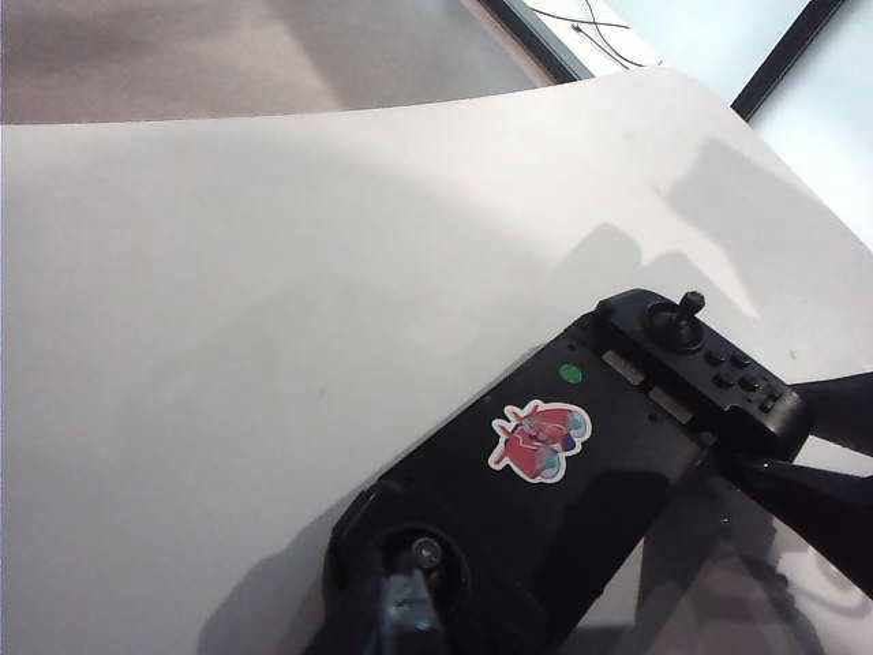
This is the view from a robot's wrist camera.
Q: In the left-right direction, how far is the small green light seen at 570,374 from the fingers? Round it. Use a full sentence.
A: The sideways correction needed to align the end effector with the small green light seen at 570,374 is 6 cm to the right.
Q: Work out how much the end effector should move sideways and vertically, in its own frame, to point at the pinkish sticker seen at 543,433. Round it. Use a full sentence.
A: Aligning the claw with the pinkish sticker seen at 543,433 in gripper coordinates takes 5 cm to the right and 8 cm down.
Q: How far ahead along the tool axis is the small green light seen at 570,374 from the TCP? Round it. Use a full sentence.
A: The approach-axis offset between the TCP and the small green light seen at 570,374 is 16 cm.
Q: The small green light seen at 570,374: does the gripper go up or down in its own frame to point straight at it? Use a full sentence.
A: In the gripper's own frame, pointing straight at the small green light seen at 570,374 requires the gripper to move down.
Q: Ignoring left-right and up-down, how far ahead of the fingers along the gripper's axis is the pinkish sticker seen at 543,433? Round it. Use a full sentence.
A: Projected onto the approach axis, the distance from the fingertips to the pinkish sticker seen at 543,433 comes to 13 cm.
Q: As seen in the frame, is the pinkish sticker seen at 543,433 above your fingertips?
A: Yes.
